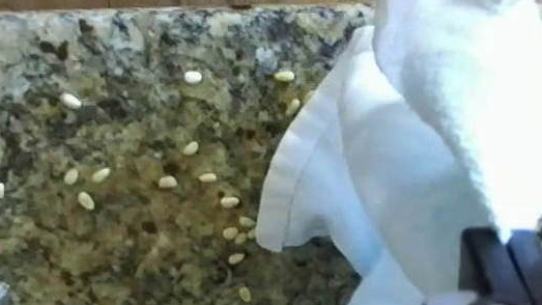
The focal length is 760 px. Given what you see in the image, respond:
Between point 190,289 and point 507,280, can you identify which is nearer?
point 507,280

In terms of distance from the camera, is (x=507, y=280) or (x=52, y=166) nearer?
(x=507, y=280)

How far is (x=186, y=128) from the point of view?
37.9 centimetres

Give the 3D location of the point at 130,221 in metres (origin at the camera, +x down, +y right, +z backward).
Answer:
(0.035, -0.069, -0.389)

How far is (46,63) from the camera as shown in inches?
14.69

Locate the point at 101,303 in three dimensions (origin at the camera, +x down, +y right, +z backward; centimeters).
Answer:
(7.7, -8.6, -39.7)

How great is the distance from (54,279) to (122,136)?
0.268 ft

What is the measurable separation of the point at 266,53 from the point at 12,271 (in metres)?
0.167

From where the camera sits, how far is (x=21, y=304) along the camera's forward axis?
397 mm

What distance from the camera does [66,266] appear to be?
0.393 meters

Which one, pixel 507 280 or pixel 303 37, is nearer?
pixel 507 280

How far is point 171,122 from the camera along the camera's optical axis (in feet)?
1.243

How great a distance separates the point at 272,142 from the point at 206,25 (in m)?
0.064

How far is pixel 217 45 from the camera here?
37.3cm

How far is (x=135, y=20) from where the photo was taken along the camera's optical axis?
369 mm

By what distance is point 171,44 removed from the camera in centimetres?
37.1

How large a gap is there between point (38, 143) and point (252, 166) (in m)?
0.102

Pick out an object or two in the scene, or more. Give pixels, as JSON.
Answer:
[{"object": "towel", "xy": [425, 123]}]
